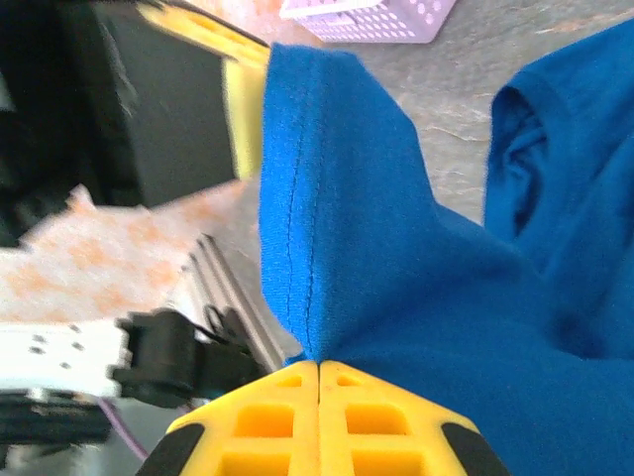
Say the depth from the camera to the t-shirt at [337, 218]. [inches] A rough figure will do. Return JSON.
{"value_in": 4}
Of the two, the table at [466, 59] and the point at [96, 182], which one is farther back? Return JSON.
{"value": "table at [466, 59]"}
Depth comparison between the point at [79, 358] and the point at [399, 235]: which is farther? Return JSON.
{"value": "point at [79, 358]"}
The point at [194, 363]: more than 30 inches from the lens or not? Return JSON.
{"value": false}
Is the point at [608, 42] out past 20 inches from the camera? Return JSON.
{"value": false}
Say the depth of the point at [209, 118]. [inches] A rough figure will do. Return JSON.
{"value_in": 4}
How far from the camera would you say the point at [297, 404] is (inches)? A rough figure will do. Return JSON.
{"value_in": 3}
